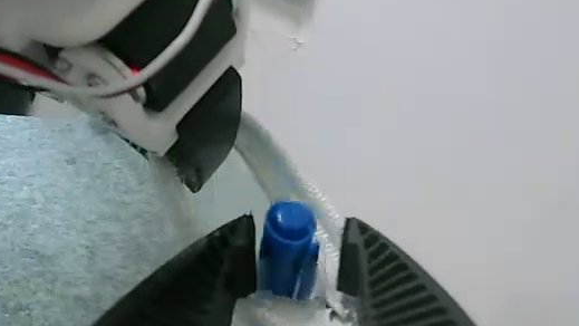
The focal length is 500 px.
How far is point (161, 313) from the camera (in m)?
0.089
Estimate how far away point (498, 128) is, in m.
0.482
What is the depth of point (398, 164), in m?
0.556
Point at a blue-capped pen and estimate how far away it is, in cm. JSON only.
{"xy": [291, 247], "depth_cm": 12.3}
